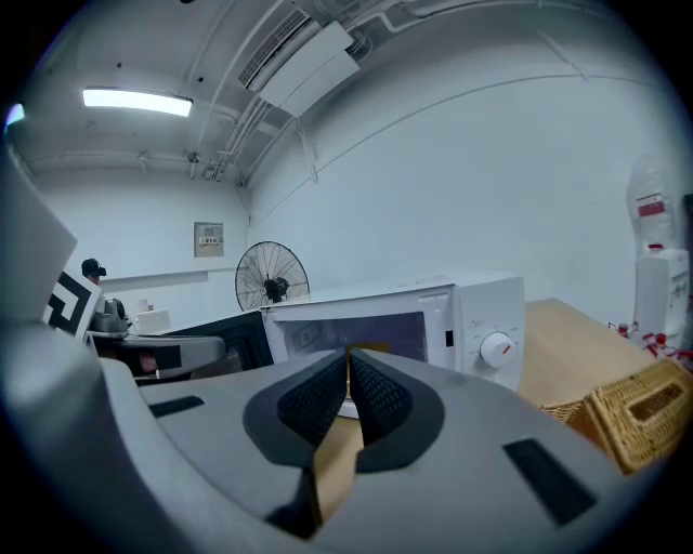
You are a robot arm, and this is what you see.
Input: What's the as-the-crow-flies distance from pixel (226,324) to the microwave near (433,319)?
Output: About 32.9 cm, straight-line.
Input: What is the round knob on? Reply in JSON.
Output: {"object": "round knob", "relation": "on", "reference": "microwave"}
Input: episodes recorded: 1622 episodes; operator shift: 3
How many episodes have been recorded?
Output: 1622 episodes
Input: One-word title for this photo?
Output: Kitchenette
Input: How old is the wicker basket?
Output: Can't tell from the photo.
